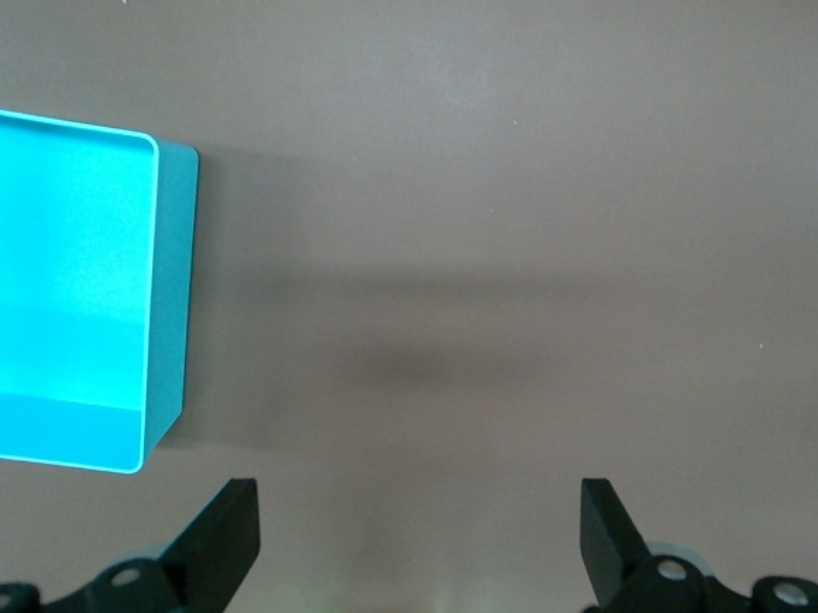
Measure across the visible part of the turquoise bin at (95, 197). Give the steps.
Actual size: about 33.5 cm
Edges: (77, 466), (100, 127)
Apparent size = sqrt((100 - 77)^2 + (466 - 127)^2) = 340 px
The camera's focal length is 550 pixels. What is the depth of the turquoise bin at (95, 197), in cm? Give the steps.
Depth = focal length * actual size / apparent size = 550 * 33.5 / 340 = 54.2 cm
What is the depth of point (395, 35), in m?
0.534
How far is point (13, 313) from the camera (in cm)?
58.5
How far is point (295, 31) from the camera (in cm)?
53.1
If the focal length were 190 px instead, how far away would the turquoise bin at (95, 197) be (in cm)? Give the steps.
Depth = focal length * actual size / apparent size = 190 * 33.5 / 340 = 18.7 cm
